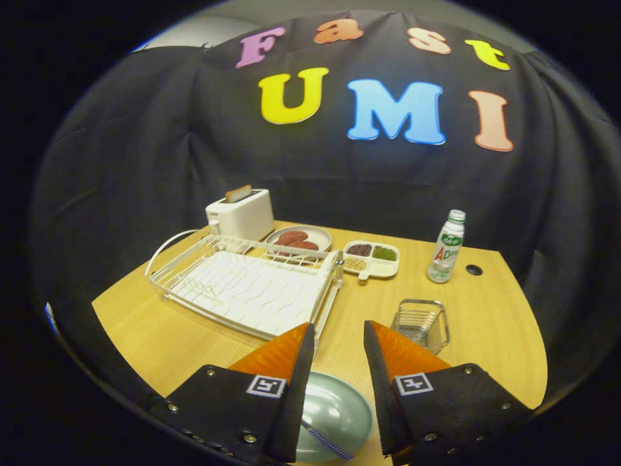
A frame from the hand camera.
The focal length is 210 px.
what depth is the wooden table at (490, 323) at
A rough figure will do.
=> 27 centimetres
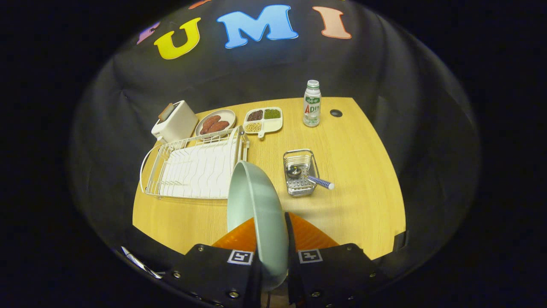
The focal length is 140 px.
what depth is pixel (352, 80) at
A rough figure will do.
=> 57 centimetres
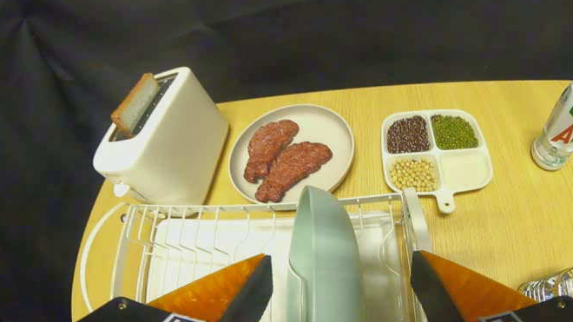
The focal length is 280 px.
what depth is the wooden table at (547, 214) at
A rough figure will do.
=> 25 centimetres
